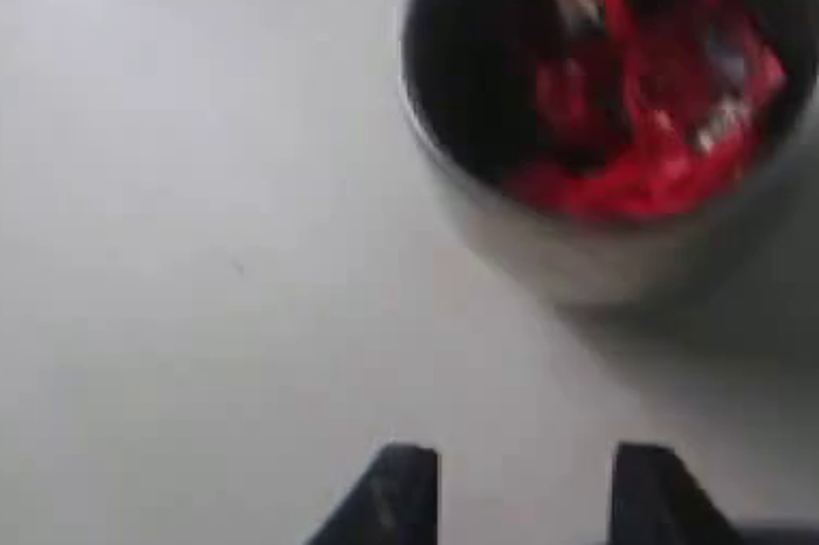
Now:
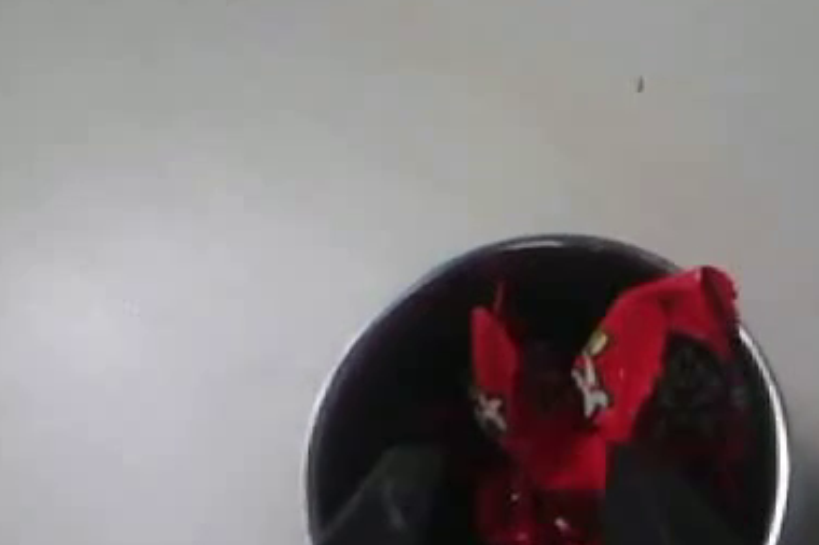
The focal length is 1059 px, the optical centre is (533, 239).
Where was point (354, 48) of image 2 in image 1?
out of view
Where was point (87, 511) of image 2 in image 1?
[109, 46]
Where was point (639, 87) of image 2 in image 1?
out of view
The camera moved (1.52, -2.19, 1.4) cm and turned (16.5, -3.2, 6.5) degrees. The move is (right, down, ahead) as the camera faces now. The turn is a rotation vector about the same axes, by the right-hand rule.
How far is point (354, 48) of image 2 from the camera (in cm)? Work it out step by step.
In image 1: out of view, so can't triangulate
Depth by eye ≈ 28.1 cm
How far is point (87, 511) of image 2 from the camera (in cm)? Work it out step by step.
In image 1: (109, 46)
Lens distortion: small
Corrected for the turn = (109, 46) rotated by (-16.5, 3.2, -6.5) degrees = (177, 399)
Disparity in y = 399 - 511 = -112 px
Pixels from centre = 399 - 239 = 160 px
Depth = (focal length × move down - pixels from centre × move ahead) / disparity = (1059 × (-2.19) - 160 × 1.4) / (-112) = (-2319.21 - 224) / (-112) = -2543.21 / (-112) = 22.7 cm
